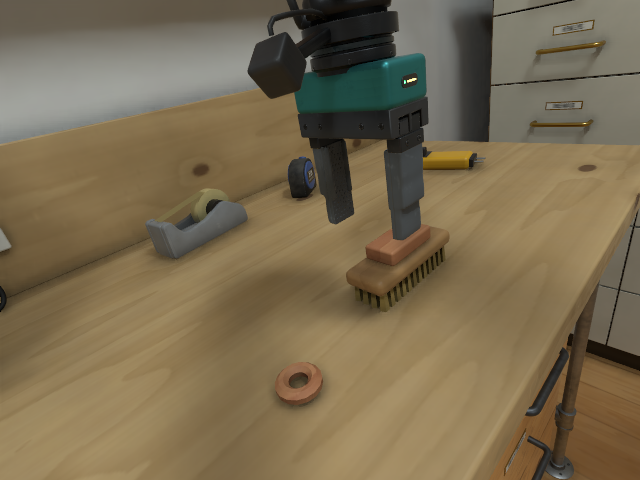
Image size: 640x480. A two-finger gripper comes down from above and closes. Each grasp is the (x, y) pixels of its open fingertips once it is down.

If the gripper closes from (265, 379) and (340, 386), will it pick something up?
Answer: Yes

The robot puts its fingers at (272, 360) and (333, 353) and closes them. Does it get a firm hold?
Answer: No

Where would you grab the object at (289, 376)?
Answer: [[263, 399], [335, 375]]

